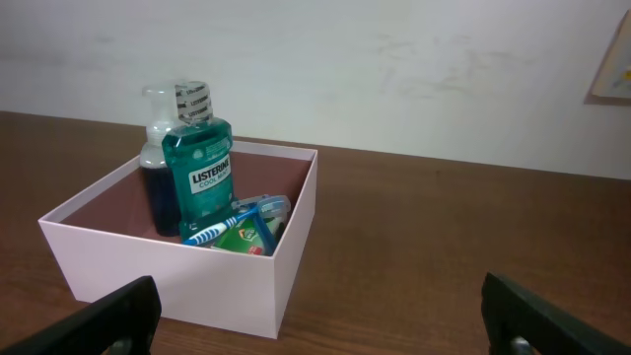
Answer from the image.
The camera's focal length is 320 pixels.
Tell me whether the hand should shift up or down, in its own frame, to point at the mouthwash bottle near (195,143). In the tool frame, the vertical direction toward the mouthwash bottle near (195,143) is down.
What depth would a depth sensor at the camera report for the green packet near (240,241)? The green packet near (240,241) sits about 340 millimetres away.
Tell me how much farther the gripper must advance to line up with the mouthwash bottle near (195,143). 223 millimetres ahead.
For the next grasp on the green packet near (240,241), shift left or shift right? Left, I think.
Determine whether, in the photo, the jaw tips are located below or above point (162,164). The jaw tips appear below point (162,164) in the photo.
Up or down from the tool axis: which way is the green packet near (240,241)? For pointing at the green packet near (240,241), the required vertical shift in gripper coordinates is down.
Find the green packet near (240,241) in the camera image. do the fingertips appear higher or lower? The fingertips are lower in the camera image.
